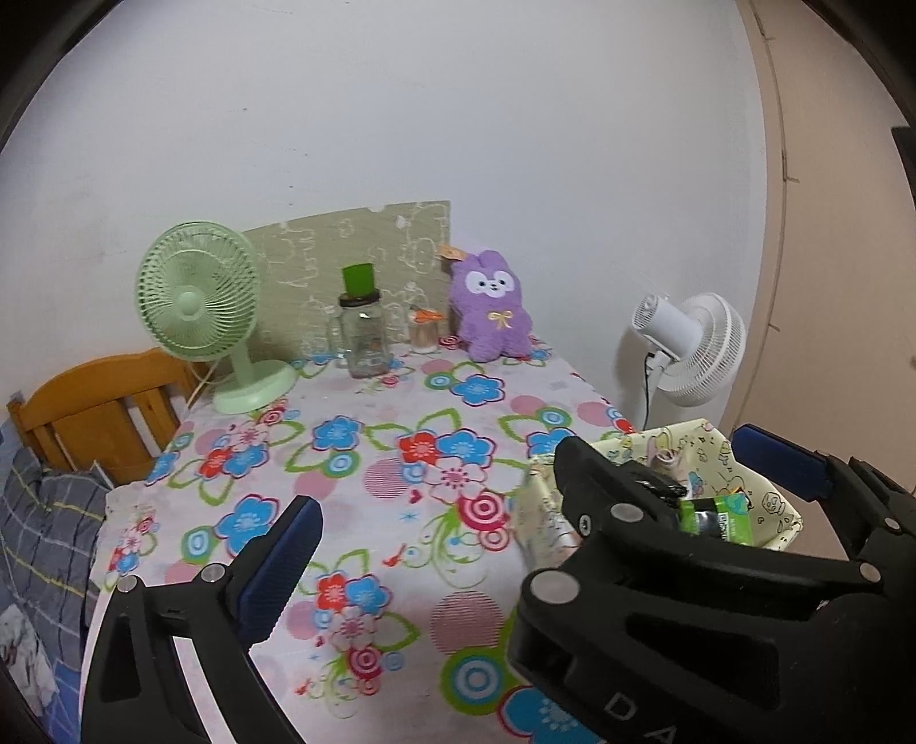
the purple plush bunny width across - 12 cm.
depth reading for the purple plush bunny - 61 cm.
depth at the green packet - 19 cm.
